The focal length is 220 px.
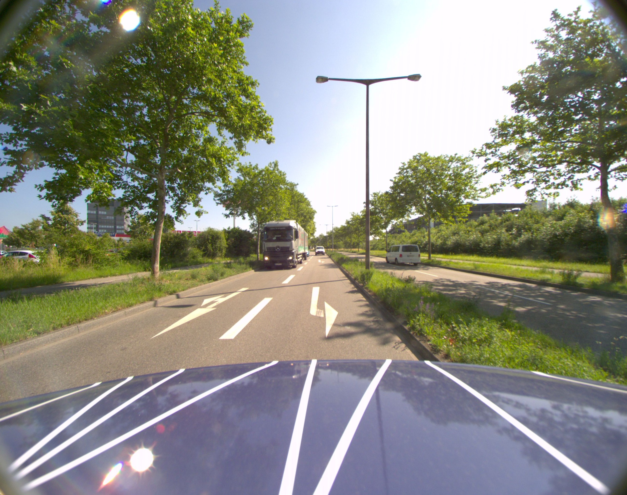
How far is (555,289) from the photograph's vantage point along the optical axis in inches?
348

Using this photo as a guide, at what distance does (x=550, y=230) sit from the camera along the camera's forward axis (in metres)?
22.1

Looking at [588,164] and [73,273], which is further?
[73,273]

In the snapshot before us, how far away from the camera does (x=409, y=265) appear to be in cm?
2063

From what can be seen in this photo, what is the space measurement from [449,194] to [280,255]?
1613 cm

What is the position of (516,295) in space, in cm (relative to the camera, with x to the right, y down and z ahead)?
(730, 164, 796)

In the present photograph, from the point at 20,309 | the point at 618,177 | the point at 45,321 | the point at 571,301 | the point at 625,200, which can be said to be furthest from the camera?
the point at 625,200

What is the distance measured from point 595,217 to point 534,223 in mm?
5731

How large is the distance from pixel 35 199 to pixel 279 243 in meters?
11.3

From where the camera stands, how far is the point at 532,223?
85.1 feet

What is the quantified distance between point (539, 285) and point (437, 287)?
14.4 feet

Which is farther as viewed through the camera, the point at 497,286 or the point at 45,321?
the point at 497,286

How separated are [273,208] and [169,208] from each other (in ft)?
43.9

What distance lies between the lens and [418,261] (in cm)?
1798

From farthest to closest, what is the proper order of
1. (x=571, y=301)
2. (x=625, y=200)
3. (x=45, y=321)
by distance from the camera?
1. (x=625, y=200)
2. (x=571, y=301)
3. (x=45, y=321)

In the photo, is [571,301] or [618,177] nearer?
[571,301]

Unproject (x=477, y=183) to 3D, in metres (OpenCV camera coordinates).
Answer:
(14.67, -6.00, 19.84)

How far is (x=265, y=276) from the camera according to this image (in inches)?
526

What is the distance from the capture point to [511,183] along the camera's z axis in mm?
12676

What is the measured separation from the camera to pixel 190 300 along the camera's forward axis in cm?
753

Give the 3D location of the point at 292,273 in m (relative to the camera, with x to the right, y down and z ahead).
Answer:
(-1.47, 1.57, 14.83)

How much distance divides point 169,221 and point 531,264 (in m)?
26.1

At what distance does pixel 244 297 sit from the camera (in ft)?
25.3
